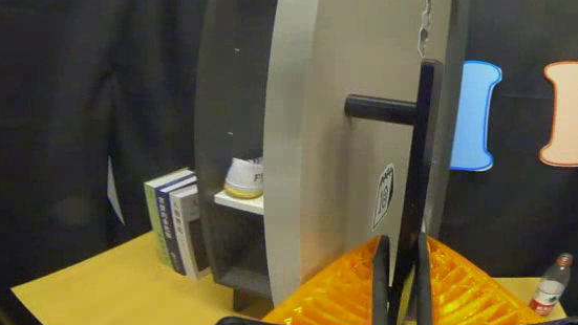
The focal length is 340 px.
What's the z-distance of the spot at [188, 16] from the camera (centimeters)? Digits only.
75.1
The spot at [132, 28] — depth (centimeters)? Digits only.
84.4
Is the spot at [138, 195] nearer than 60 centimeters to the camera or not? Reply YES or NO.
NO
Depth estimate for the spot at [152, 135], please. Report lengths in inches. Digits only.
34.6
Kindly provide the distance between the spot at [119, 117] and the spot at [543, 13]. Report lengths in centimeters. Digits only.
109.4
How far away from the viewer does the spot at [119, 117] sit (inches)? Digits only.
35.9
